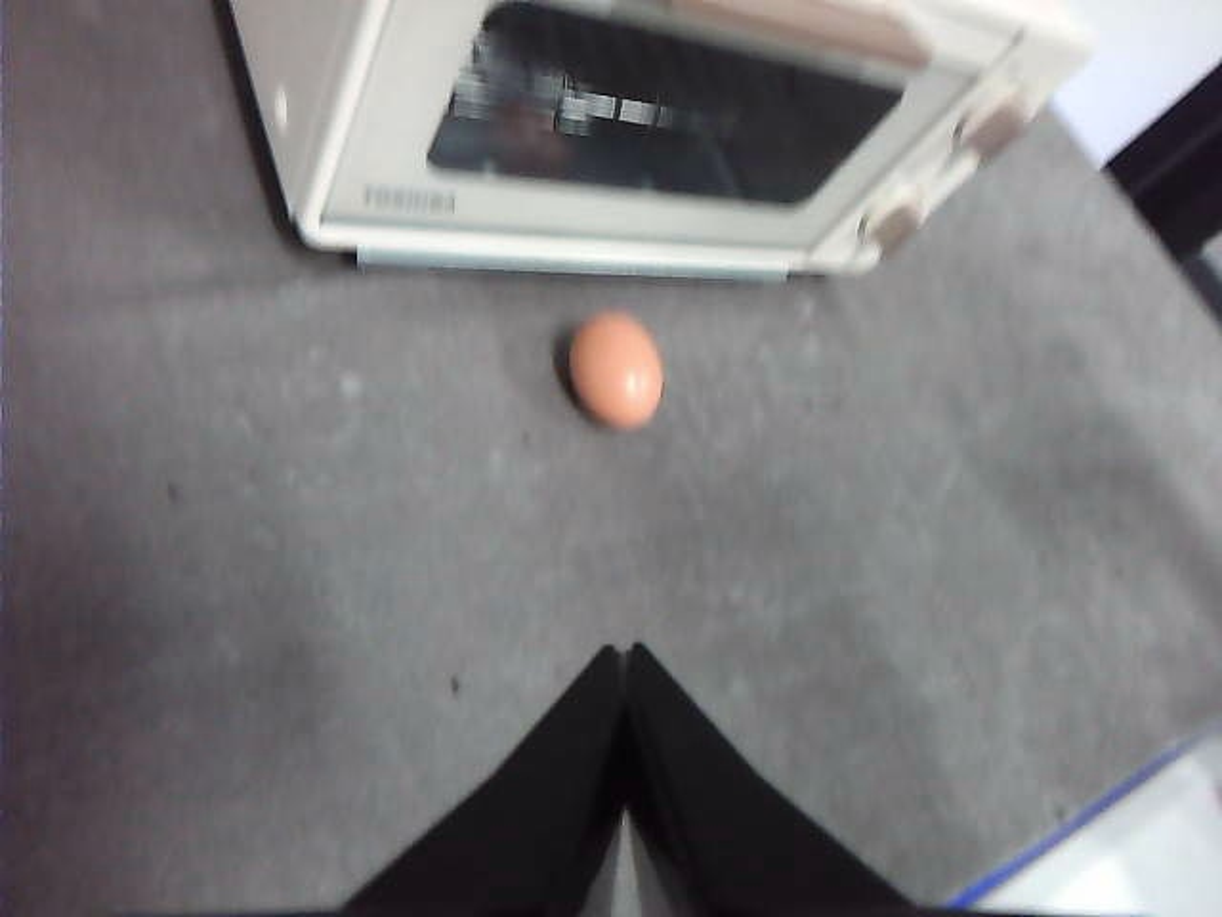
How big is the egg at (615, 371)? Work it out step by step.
True span ≈ 5.8 cm
Edge pixels: (615, 312), (615, 426)
Span in pixels = 426 − 312 = 114 px
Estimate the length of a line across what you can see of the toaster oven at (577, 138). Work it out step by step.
True span ≈ 36.9 cm
Edge pixels: (268, 138), (1012, 138)
Span in pixels = 1012 − 268 = 744 px
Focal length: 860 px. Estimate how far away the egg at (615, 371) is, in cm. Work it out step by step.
Distance from the camera = focal length × true span / span in pixels = 860 × 5.8 / 114 = 43.8 cm
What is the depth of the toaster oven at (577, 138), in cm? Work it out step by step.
Distance from the camera = focal length × true span / span in pixels = 860 × 36.9 / 744 = 42.7 cm
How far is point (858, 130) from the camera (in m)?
0.438
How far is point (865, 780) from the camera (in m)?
0.398
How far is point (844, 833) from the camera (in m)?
0.378
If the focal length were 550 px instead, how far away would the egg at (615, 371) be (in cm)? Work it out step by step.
Distance from the camera = focal length × true span / span in pixels = 550 × 5.8 / 114 = 28.0 cm
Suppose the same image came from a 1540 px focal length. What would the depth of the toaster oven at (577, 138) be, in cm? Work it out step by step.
Distance from the camera = focal length × true span / span in pixels = 1540 × 36.9 / 744 = 76.4 cm
